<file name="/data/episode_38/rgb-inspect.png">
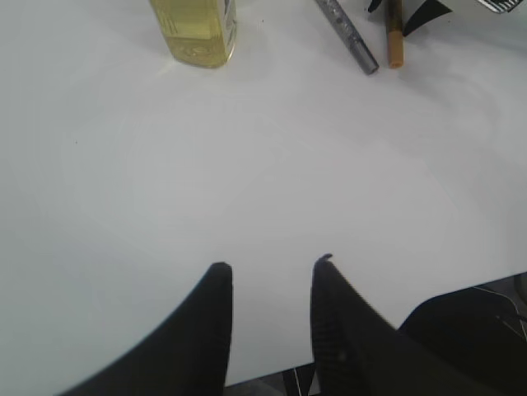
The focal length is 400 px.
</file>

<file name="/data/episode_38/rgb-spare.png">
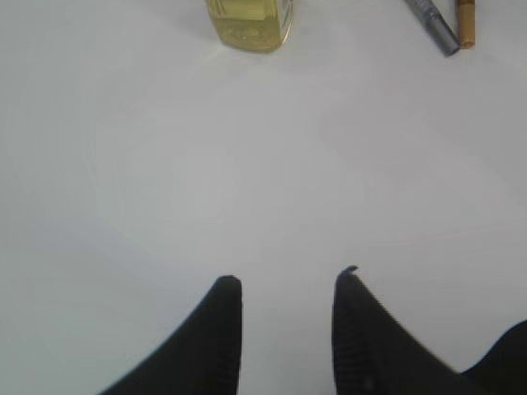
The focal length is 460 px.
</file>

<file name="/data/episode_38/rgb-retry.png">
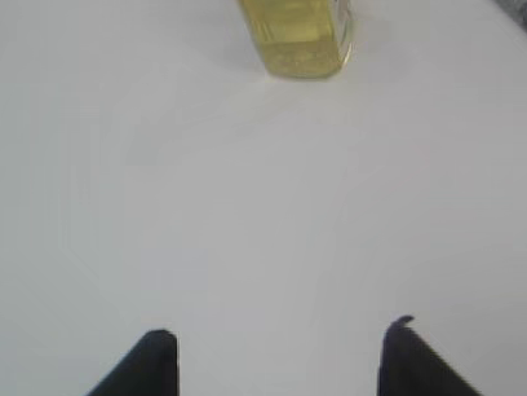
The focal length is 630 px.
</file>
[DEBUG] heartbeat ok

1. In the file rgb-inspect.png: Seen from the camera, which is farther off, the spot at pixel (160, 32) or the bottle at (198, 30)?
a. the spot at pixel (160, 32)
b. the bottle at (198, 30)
a.
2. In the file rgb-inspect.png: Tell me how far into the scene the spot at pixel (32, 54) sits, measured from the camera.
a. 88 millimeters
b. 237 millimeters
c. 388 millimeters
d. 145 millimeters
c.
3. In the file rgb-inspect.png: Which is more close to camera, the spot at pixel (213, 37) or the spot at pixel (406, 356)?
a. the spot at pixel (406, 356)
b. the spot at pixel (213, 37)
a.
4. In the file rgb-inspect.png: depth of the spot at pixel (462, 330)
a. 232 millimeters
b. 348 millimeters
b.
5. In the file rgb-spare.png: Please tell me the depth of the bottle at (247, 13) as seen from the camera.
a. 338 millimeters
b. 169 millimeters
a.
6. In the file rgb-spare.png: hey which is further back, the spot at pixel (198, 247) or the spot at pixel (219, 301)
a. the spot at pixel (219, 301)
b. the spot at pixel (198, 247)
b.
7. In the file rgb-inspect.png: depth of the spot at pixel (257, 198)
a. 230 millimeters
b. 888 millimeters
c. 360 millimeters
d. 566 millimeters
c.
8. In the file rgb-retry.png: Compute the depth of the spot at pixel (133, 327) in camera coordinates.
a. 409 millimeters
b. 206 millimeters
a.
